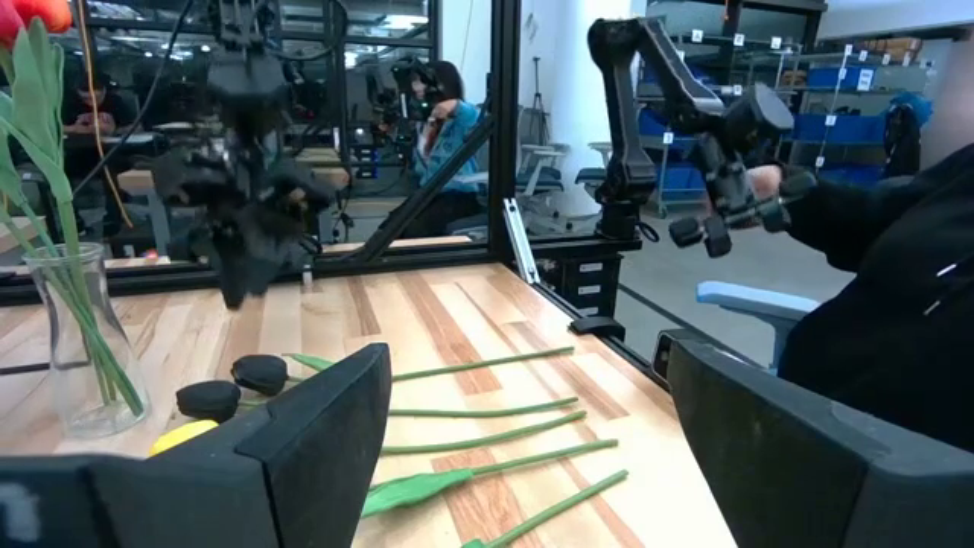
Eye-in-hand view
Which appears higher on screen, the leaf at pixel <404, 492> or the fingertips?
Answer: the fingertips
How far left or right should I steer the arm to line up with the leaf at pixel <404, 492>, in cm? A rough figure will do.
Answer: left: 7
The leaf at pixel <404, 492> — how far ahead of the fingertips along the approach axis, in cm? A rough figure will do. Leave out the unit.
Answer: 17
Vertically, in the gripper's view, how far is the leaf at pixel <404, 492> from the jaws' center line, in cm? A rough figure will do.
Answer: down: 20
